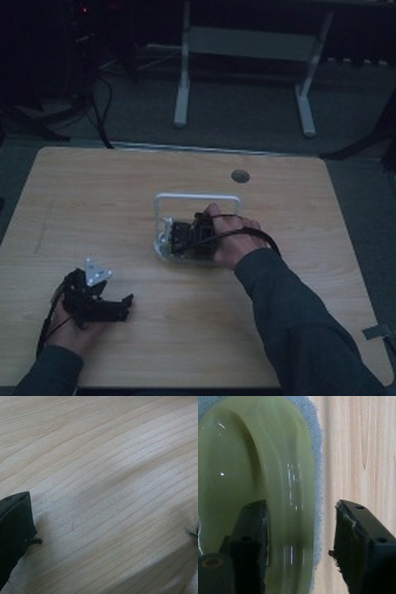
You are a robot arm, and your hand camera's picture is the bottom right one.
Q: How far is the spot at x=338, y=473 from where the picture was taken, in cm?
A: 22.2cm
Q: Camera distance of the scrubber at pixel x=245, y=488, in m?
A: 0.104m
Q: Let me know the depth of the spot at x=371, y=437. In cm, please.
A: 24.2cm
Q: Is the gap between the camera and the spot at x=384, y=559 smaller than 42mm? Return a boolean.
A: false
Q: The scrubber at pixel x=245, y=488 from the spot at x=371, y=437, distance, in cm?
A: 17.1cm
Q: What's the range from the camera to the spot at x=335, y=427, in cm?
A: 21.3cm
